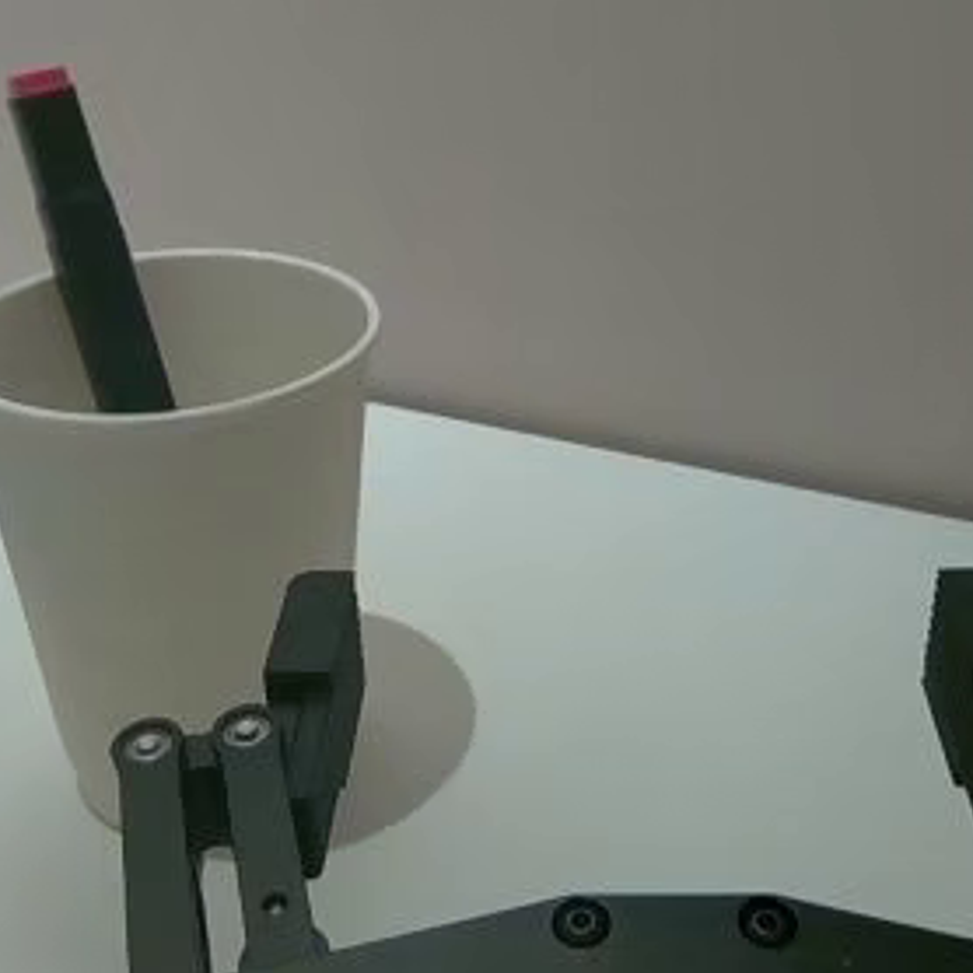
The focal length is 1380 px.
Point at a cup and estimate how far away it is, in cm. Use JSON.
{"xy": [159, 533], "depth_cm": 25.7}
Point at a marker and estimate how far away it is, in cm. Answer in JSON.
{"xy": [89, 253], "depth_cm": 30.0}
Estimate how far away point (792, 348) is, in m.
0.44
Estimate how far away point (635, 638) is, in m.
0.38
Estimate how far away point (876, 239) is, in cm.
41.8
